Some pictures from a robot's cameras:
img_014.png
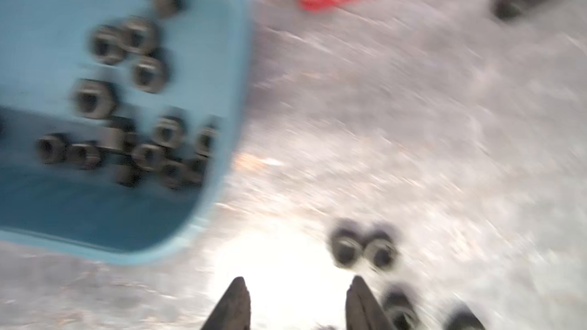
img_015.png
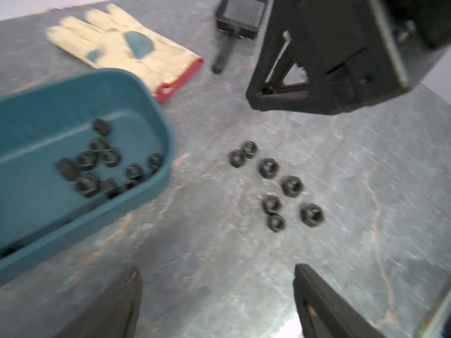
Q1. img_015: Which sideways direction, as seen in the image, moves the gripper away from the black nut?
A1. Right.

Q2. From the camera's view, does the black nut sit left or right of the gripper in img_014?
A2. Left.

